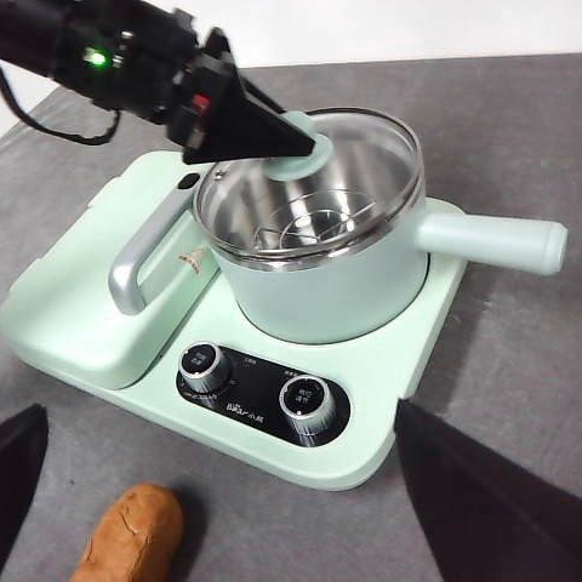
If the image is cropped to the columns between its left edge and the potato's center, is the knob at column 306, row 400's center inside the crop?

no

The arm must reach the potato, starting from the knob; which direction across the image is that, right or left?

left

Working up from the photo's lower edge, would the lid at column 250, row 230 be met later than the knob?

yes

